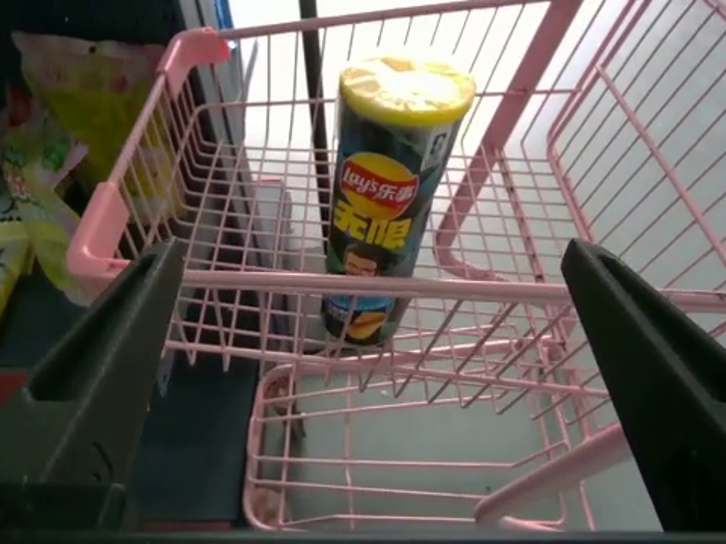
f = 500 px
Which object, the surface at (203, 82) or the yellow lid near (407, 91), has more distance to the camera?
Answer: The surface at (203, 82).
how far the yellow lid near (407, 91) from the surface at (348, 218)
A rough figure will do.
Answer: 0.08 metres.
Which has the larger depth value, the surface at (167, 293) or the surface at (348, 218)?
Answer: The surface at (348, 218).
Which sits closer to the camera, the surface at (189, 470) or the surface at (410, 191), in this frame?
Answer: The surface at (410, 191).
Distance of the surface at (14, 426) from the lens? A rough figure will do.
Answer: 0.07 metres.
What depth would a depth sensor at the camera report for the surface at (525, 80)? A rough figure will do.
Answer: 0.52 metres.
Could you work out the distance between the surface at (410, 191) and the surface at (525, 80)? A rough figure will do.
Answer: 0.33 metres.
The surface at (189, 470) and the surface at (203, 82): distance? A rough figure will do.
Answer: 0.54 metres.
